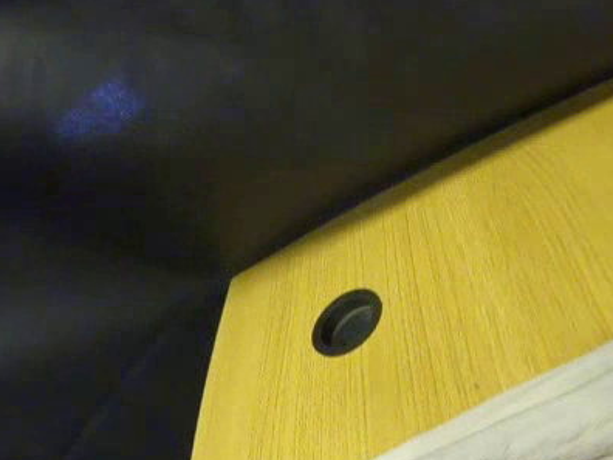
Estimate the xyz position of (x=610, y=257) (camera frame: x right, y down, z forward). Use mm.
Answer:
(143, 12, 202)

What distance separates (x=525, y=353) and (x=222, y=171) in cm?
25.7

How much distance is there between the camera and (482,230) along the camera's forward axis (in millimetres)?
274

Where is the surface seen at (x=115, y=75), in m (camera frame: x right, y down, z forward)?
(-0.132, -0.118, 0.302)

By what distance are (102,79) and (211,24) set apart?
84 mm

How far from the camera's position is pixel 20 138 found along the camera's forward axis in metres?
0.322

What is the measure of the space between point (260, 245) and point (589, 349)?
11.71 inches

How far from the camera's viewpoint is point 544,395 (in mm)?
164

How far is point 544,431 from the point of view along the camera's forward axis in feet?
0.512

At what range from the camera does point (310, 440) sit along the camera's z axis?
0.785 ft

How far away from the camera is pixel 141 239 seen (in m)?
0.399

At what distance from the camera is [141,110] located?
323 millimetres

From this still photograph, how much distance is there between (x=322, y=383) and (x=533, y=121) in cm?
24.8

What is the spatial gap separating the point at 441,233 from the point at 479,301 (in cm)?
7.0

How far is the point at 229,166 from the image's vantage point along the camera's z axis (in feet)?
1.184

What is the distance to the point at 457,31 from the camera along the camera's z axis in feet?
0.949

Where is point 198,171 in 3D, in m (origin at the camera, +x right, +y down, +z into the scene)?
(-0.081, -0.050, 0.362)

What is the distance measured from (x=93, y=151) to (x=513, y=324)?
310mm

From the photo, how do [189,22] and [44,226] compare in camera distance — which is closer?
[189,22]

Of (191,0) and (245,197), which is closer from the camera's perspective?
(191,0)
